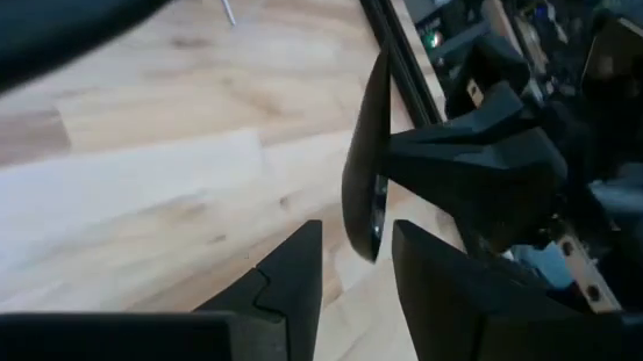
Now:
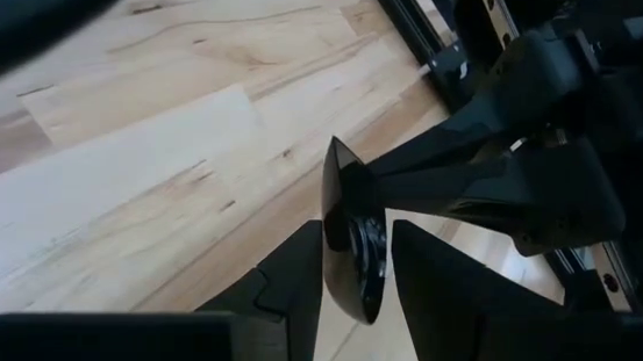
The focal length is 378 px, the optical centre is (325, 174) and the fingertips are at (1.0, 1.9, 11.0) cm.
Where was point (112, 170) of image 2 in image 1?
[118, 182]
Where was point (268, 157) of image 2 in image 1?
[265, 201]
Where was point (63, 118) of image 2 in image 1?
[87, 126]
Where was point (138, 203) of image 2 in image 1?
[134, 219]
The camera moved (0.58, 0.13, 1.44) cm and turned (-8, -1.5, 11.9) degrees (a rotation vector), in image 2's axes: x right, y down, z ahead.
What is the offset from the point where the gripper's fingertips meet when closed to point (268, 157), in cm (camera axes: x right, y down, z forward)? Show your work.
Same point in image 1: (265, 201)
Lens distortion: small
Corrected for the turn = (265, 201) rotated by (8, 1.5, -11.9) degrees = (277, 159)
Parallax in x = 277 - 268 = 9 px, too small to triangulate
Estimated depth ≈ 32.1 cm
Right of the camera = (x - centre x) × depth / focal length = (268 - 325) × 32.1 / 378 = -4.8 cm
Down from the camera = (y - centre y) × depth / focal length = (157 - 174) × 32.1 / 378 = -1.4 cm
From the fingertips = (right, down, depth) - fingertips = (-4.8, -1.4, 32.1) - (1.0, 1.9, 11.0) = (-5.8, -3.3, 21.1) cm
Would closing now pinch that exact spot? no
